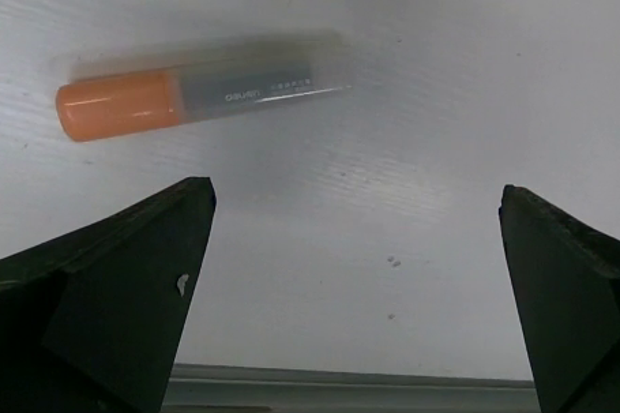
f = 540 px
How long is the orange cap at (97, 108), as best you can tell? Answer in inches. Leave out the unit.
1.7
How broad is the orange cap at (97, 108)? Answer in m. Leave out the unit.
0.022
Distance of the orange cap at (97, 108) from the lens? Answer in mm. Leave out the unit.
202
